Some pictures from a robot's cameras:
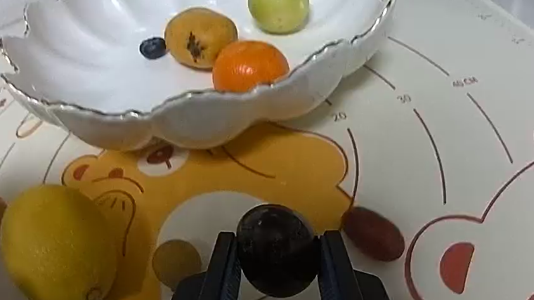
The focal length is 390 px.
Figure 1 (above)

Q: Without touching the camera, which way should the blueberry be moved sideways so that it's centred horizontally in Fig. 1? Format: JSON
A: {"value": "right"}
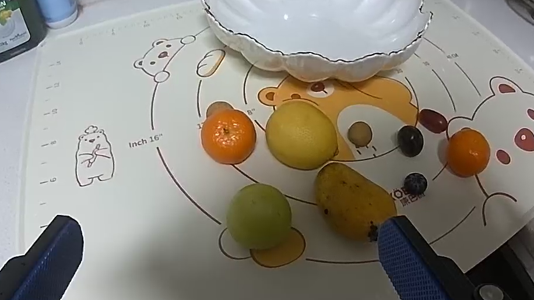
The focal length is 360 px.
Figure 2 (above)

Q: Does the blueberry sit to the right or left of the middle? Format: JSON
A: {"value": "right"}
